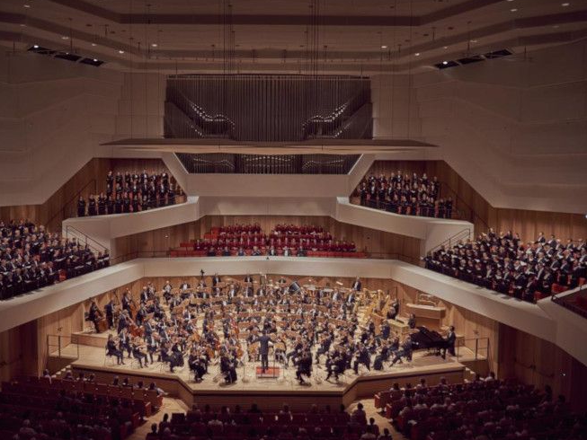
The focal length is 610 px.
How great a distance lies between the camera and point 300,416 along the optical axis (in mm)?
10349

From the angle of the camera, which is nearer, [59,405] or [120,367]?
[59,405]

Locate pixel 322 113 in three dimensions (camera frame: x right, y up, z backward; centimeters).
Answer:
(90, 337, -1935)

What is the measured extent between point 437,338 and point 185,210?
867cm

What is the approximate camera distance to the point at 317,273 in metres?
18.4

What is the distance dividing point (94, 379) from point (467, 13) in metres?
10.7

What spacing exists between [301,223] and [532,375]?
9.18 m

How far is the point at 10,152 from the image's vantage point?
14096mm

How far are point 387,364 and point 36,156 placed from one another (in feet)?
32.1

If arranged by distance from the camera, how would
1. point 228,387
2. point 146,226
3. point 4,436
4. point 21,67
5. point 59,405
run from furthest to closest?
1. point 146,226
2. point 21,67
3. point 228,387
4. point 59,405
5. point 4,436

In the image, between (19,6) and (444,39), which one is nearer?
(19,6)

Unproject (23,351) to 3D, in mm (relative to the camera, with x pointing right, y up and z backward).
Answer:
(-6157, -3007, -13753)

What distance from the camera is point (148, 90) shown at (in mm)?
18617

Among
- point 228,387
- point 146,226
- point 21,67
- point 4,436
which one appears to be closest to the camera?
point 4,436

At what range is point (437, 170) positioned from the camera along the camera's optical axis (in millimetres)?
18962

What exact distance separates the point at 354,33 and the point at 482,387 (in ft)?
26.5

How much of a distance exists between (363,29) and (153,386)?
8787 mm

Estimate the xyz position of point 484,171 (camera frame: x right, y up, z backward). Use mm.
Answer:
(4915, 1264, -15963)

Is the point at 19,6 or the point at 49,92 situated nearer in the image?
the point at 19,6

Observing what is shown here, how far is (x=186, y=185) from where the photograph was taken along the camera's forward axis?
1934 centimetres

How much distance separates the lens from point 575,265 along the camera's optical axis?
12.3m

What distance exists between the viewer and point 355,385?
12805mm

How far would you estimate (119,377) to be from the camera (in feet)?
43.2
